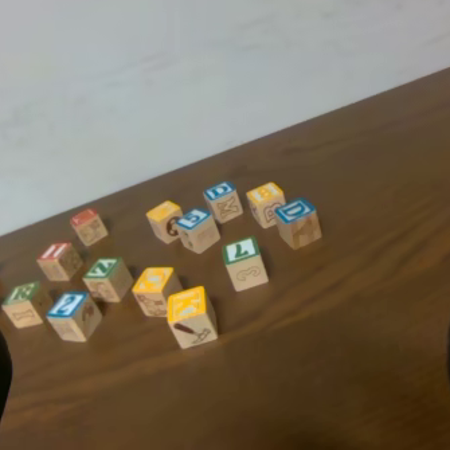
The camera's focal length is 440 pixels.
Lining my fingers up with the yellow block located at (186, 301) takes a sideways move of 0.028 m to the left.
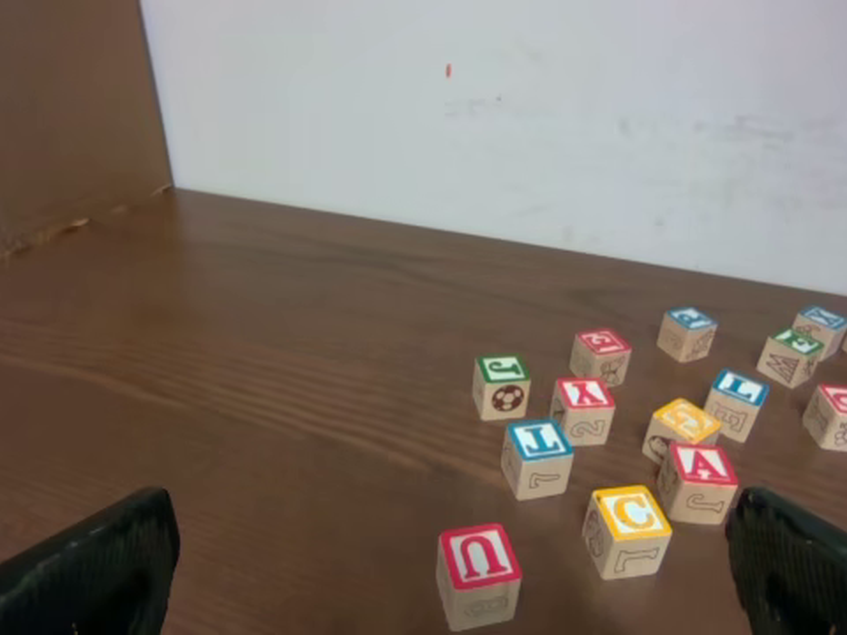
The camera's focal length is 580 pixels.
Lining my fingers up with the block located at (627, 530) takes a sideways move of 0.084 m to the right.
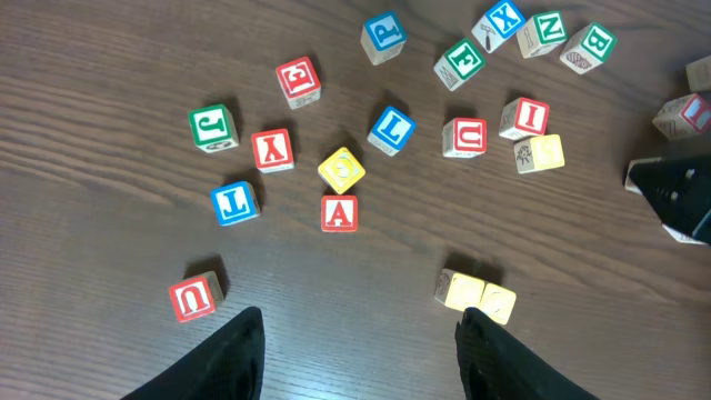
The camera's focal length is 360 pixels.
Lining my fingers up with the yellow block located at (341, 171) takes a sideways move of 0.014 m to the left.
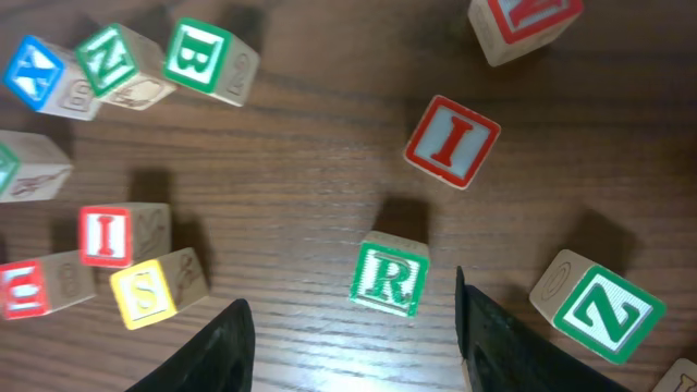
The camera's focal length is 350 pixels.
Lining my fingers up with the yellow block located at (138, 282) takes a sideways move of 0.103 m to the left.
